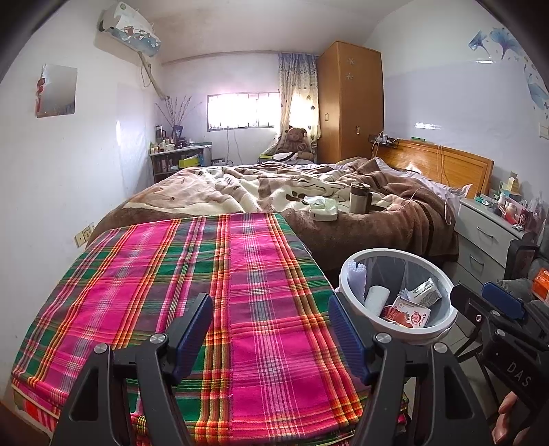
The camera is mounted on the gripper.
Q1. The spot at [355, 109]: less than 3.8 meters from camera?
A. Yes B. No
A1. A. Yes

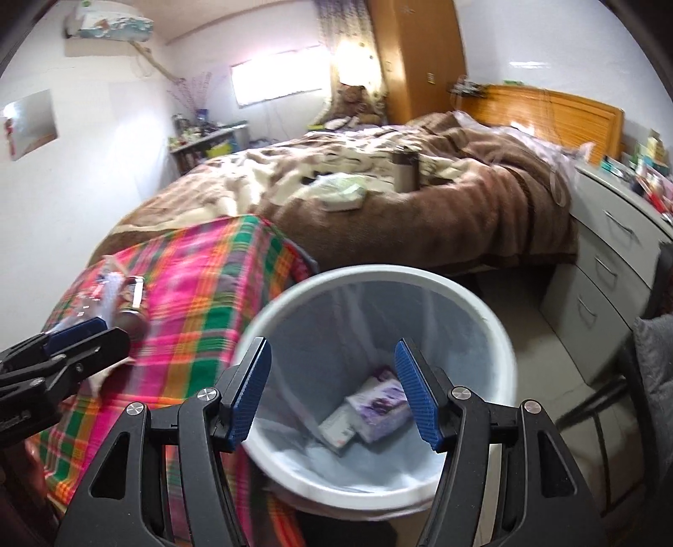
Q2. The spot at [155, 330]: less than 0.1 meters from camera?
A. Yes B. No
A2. B. No

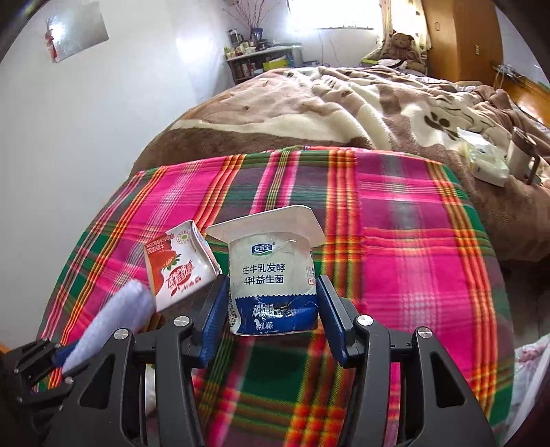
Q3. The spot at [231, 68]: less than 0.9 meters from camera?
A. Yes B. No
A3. B. No

